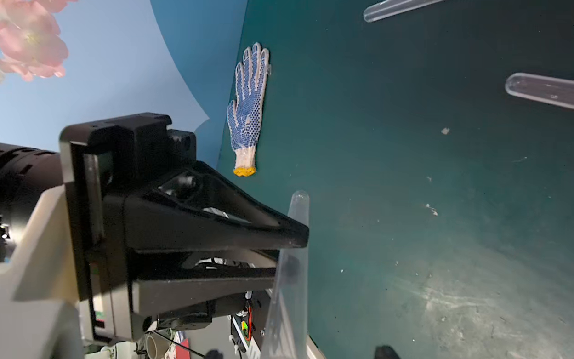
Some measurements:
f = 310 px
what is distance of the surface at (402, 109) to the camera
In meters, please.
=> Around 0.284 m
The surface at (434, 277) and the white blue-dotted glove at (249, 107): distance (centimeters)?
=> Around 39.6 cm
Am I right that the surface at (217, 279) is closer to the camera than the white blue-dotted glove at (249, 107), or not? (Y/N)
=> Y
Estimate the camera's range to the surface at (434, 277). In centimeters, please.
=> Around 24.3 cm
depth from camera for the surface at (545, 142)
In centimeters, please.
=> Around 19.2 cm
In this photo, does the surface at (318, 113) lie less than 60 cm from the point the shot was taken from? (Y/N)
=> Y
